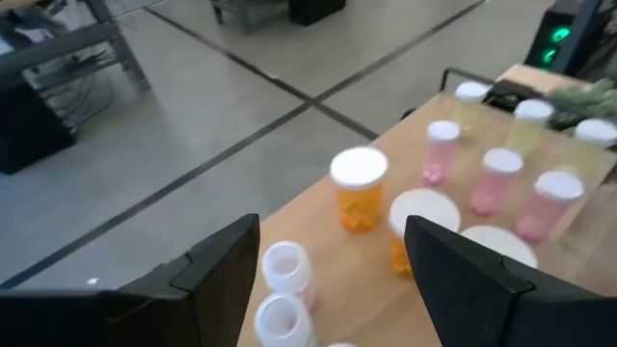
the white cap seen at 359,167 horizontal side vs hand:
Right.
gripper tip distance to the pink bottle seen at 502,162:
0.20 m.
the white cap seen at 359,167 distance along gripper axis:
0.14 m.
